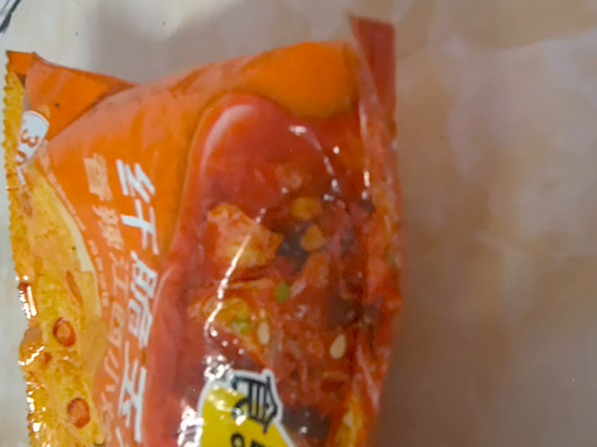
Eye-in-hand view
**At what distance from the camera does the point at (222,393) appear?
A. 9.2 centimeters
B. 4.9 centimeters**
A

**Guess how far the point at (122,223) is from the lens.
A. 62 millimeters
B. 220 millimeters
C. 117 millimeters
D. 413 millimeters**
C

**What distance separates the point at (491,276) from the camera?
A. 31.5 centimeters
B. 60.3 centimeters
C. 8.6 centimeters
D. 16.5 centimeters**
C

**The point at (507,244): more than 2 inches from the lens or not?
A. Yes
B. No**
A

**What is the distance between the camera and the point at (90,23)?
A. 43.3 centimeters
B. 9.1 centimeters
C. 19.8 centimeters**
C

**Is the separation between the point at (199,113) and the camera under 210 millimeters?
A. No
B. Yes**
B

